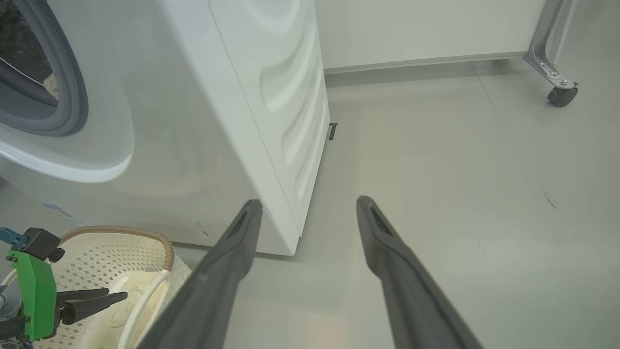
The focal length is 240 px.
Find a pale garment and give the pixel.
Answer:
(51, 85)

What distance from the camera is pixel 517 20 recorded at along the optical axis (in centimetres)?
63.2

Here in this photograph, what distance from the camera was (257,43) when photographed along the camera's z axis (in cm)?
27.0

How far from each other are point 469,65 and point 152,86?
973mm

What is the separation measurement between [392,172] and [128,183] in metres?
0.499

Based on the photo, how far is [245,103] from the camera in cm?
25.2

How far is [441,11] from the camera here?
652 mm

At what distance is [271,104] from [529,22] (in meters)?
0.803

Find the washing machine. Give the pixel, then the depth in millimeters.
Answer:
[271,96], 314 millimeters

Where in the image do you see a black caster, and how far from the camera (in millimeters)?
[562, 94], 579 millimeters

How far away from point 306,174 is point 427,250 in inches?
10.11

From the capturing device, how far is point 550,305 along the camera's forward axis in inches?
12.68

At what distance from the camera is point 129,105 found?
0.223 meters

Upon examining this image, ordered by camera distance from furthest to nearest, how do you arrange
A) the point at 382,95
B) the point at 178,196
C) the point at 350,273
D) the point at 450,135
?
the point at 382,95 → the point at 450,135 → the point at 350,273 → the point at 178,196

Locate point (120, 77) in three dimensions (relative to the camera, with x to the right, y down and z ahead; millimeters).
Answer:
(-159, -82, 198)

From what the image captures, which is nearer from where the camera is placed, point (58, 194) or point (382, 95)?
point (58, 194)

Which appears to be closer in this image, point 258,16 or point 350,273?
point 258,16

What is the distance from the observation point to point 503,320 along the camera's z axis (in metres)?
0.324

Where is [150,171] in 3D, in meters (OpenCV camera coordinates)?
(-0.201, -0.003, 0.304)

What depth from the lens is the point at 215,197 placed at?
318 millimetres
